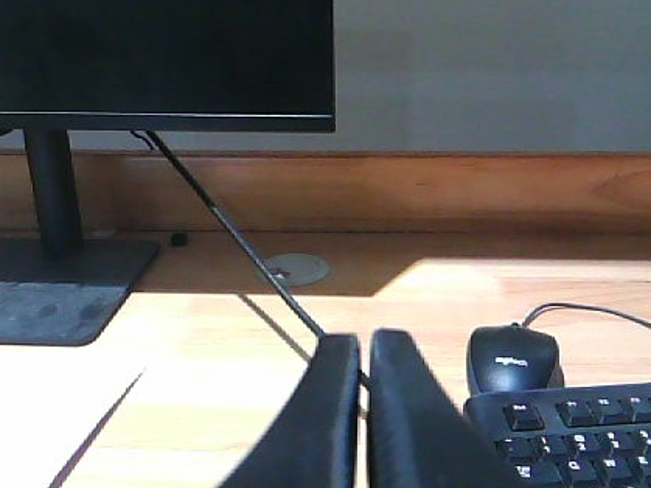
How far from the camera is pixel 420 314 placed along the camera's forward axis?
2.056 feet

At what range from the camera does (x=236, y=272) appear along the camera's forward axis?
702mm

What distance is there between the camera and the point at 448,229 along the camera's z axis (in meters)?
0.775

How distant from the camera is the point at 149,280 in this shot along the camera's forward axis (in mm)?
692

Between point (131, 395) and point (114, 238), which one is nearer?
point (131, 395)

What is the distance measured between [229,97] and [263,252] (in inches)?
8.66

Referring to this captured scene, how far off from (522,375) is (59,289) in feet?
1.285

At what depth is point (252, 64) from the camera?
0.546 metres

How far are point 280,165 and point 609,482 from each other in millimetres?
451

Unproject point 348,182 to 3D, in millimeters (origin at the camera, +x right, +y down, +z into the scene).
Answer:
(24, -62, 763)

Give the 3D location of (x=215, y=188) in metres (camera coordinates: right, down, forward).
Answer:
(-0.111, -0.056, 0.774)

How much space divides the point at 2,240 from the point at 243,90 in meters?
0.348

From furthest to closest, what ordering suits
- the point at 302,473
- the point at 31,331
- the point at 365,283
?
the point at 365,283
the point at 31,331
the point at 302,473

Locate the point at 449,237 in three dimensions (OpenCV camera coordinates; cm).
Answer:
(12.6, -0.7, 76.7)

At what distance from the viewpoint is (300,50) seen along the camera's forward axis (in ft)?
1.769

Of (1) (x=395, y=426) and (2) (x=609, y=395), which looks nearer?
(1) (x=395, y=426)

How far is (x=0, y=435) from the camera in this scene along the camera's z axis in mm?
491

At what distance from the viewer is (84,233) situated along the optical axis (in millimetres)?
795

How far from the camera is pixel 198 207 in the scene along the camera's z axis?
783 millimetres

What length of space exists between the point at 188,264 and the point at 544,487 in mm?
412

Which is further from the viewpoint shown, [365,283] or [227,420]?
[365,283]

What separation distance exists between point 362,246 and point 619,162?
0.870 feet

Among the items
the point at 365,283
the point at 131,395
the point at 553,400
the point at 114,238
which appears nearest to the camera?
the point at 553,400
